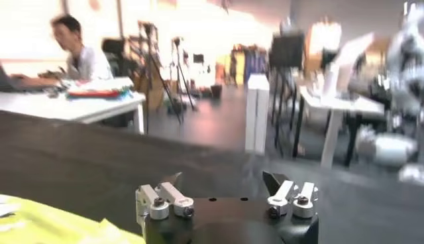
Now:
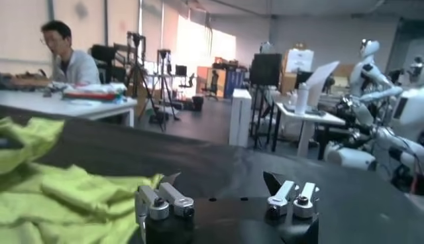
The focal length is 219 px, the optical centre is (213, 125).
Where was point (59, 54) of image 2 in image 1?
[68, 49]
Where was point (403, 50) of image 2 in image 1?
out of view
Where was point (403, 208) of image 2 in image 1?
out of view
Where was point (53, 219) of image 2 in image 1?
out of view
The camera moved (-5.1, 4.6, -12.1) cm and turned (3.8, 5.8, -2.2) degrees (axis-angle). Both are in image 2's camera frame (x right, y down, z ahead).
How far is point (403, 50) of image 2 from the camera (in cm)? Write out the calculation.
Same point in image 1: out of view, so can't triangulate
Depth ~ 684.6 cm
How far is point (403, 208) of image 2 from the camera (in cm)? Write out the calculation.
Same point in image 1: out of view, so can't triangulate
Depth ~ 44.4 cm
